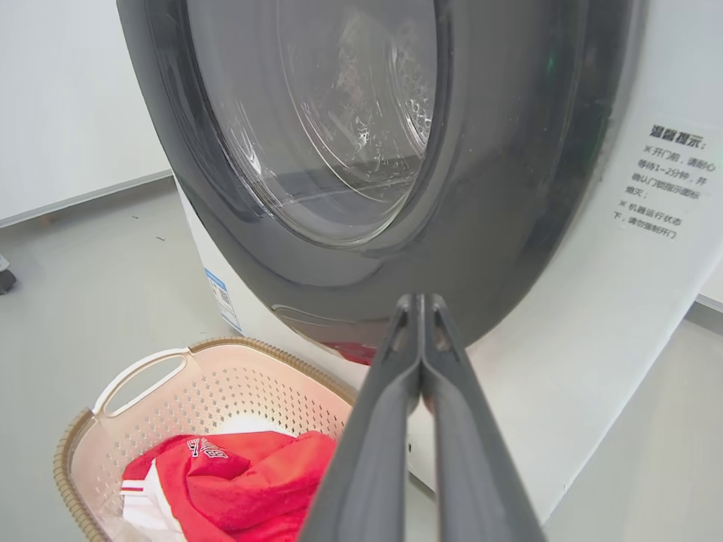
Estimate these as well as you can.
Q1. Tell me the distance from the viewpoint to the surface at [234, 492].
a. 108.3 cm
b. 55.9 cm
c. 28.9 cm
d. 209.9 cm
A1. c. 28.9 cm

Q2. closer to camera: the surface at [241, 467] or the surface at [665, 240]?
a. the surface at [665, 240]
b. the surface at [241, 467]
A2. a. the surface at [665, 240]

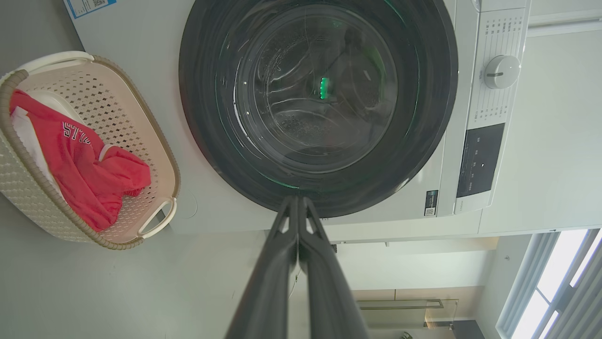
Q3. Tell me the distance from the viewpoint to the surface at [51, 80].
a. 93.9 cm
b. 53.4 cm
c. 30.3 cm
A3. c. 30.3 cm

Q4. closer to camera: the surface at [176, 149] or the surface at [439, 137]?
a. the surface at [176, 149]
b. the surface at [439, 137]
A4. b. the surface at [439, 137]

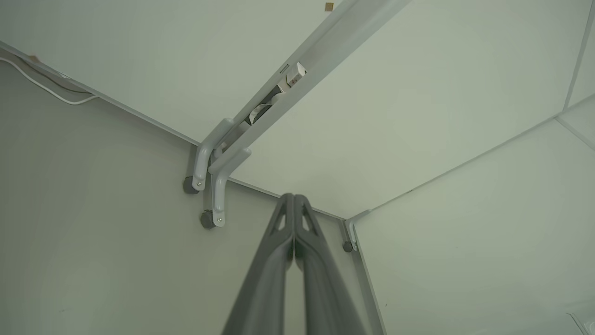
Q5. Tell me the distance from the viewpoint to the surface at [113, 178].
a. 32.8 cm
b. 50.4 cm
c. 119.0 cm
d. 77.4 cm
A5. b. 50.4 cm

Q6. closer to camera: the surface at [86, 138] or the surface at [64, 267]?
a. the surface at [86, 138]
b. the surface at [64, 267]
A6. b. the surface at [64, 267]

